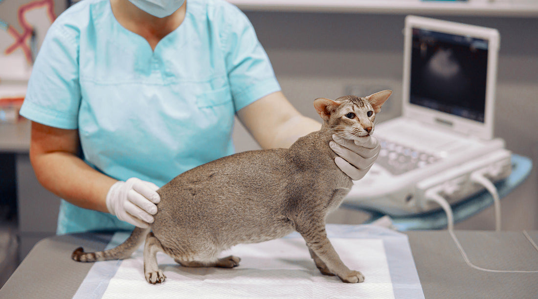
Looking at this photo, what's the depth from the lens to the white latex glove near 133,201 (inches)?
53.3
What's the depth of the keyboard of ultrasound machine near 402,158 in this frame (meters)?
2.004
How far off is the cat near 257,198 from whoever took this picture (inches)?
51.7
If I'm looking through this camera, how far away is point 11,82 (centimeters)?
239.8
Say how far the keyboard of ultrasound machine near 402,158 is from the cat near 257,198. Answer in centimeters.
79.4
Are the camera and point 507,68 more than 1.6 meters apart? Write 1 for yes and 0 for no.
1
